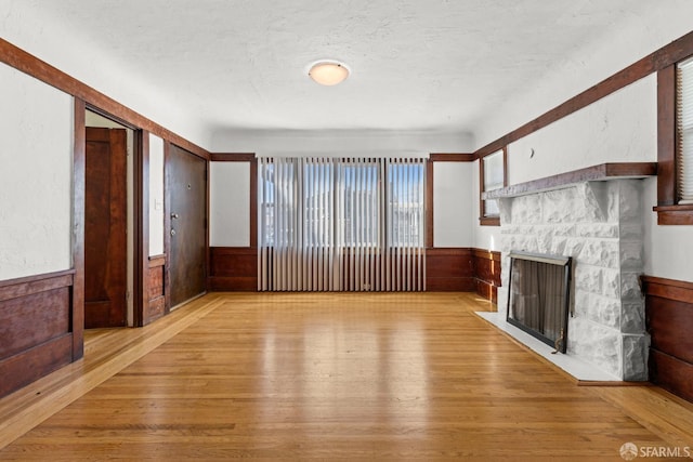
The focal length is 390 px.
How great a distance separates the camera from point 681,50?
2479 millimetres

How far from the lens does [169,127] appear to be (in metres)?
4.96

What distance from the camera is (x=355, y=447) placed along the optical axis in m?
1.94

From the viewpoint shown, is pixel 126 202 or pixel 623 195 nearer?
pixel 623 195

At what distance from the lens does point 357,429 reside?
2.10 m

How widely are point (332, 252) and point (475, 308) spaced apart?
2.45 meters

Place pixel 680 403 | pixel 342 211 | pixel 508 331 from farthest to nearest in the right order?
pixel 342 211 → pixel 508 331 → pixel 680 403

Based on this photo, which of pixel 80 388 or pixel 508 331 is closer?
pixel 80 388

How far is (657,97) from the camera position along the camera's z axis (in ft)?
8.79

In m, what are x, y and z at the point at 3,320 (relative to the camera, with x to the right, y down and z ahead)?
(-2.20, 0.58, 2.51)

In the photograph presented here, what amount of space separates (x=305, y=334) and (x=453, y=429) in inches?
80.8

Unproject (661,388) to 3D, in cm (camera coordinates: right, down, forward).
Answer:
(209, 105, 260)

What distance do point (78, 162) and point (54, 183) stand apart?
325 millimetres

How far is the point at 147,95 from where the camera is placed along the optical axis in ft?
14.6

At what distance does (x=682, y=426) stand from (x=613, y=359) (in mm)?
707

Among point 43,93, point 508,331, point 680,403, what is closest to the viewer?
point 680,403

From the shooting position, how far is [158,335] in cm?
392

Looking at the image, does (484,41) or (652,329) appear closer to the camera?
(652,329)

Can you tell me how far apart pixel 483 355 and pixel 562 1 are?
2710 mm

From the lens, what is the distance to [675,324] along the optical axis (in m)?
2.52

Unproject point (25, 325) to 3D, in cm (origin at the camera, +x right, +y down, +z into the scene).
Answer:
(-220, 65, 268)

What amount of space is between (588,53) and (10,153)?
4.52 metres

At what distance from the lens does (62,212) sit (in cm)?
305
